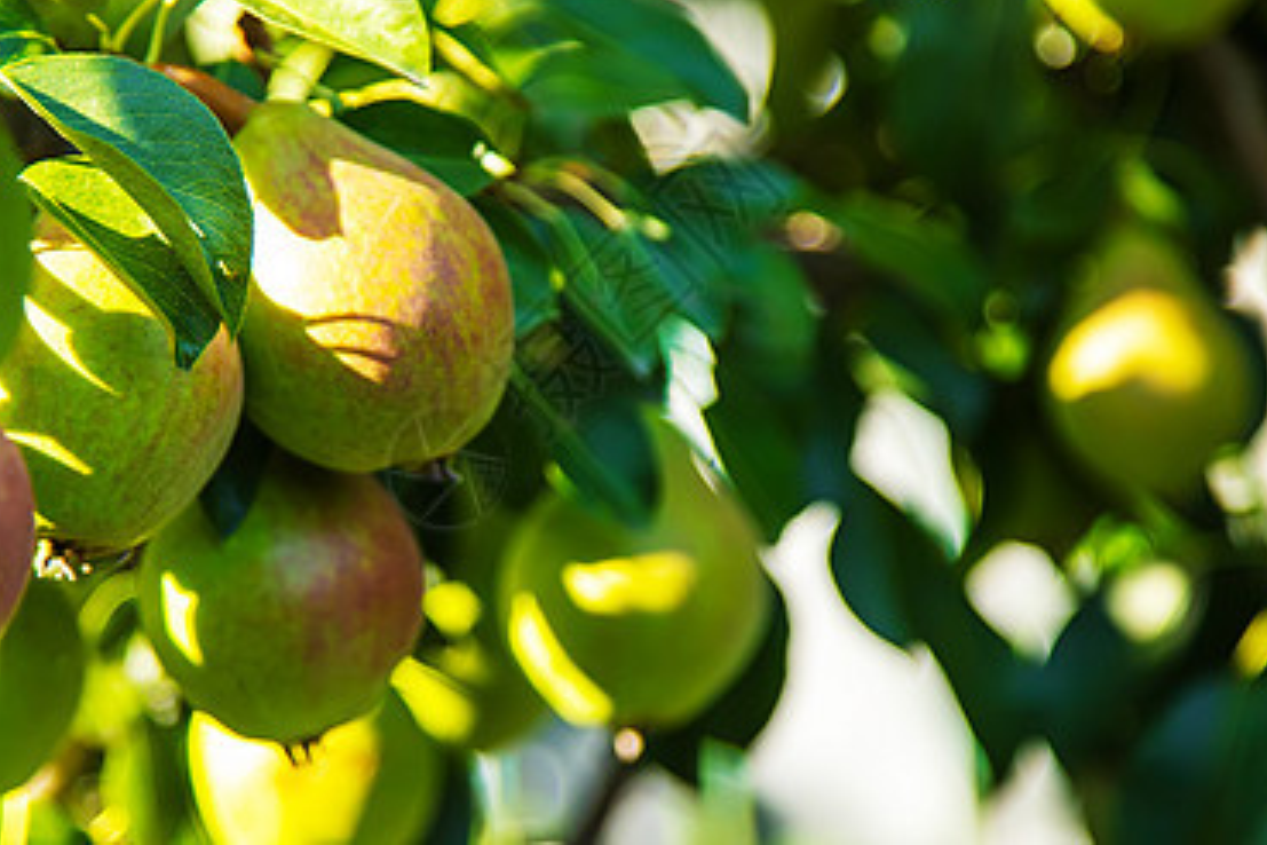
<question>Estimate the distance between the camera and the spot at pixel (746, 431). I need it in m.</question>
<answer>~0.838 meters</answer>
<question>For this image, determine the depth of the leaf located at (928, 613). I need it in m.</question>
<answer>~0.921 meters</answer>
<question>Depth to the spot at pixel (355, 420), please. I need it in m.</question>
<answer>~0.643 meters</answer>
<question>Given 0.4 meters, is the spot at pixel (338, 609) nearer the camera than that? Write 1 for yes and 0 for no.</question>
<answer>0</answer>
